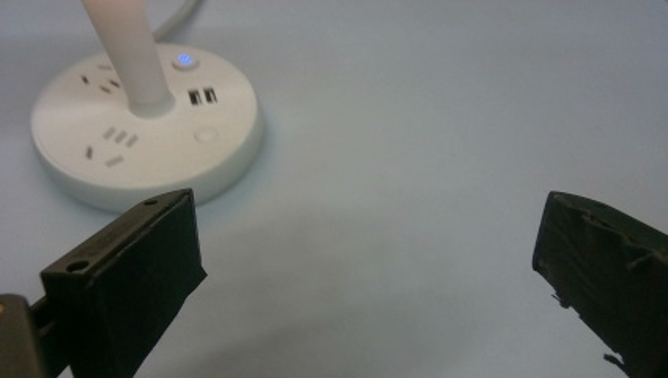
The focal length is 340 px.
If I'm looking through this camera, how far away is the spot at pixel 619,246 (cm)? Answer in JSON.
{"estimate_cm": 6.5}

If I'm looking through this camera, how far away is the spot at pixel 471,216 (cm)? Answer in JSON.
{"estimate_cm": 22.0}

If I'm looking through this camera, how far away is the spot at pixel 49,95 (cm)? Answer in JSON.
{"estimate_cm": 18.8}

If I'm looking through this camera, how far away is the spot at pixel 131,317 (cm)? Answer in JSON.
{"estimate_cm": 6.5}

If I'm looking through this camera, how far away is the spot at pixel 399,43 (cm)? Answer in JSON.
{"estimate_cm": 31.8}

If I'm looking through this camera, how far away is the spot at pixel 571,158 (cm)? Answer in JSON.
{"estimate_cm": 26.6}

